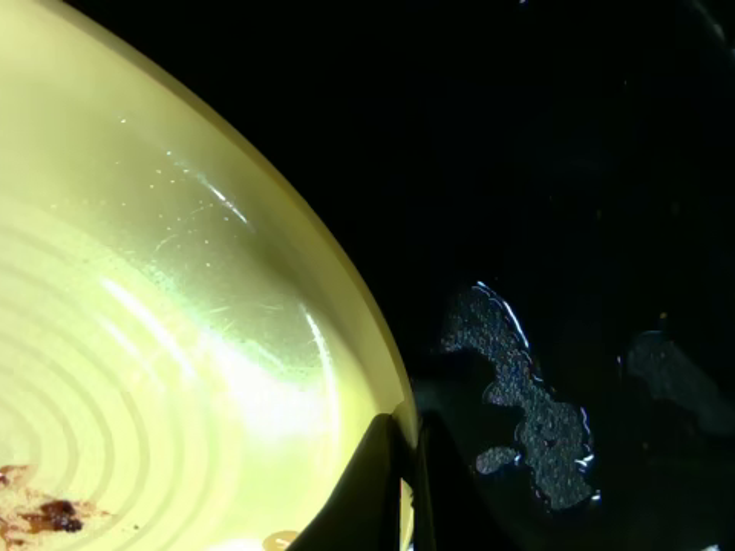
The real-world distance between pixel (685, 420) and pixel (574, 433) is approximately 2.6 centimetres.
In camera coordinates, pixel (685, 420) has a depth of 11.2 centimetres.
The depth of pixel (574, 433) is 11.4 centimetres.
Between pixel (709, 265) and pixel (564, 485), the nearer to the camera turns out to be pixel (709, 265).
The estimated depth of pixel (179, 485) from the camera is 11.6 centimetres.
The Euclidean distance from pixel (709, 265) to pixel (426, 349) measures 6.0 centimetres.
